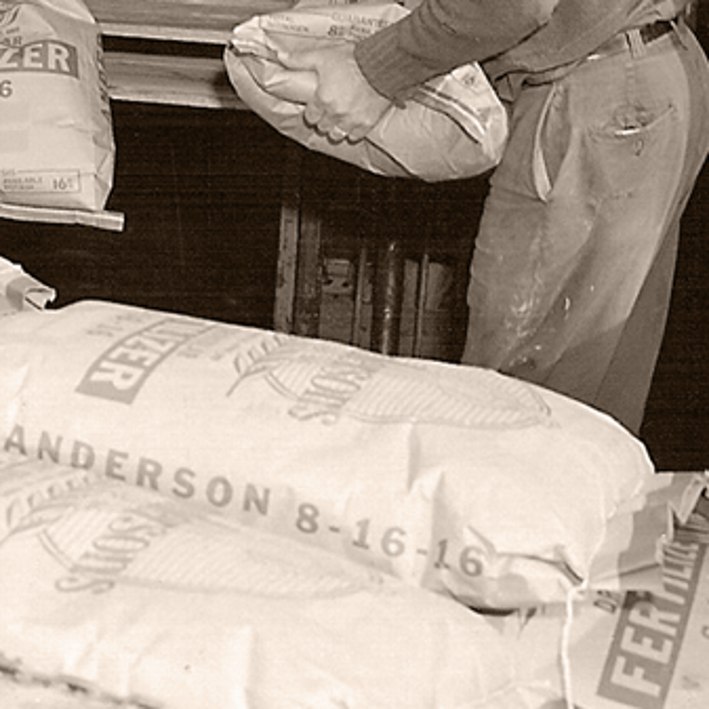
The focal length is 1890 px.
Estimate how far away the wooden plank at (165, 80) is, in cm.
437.9
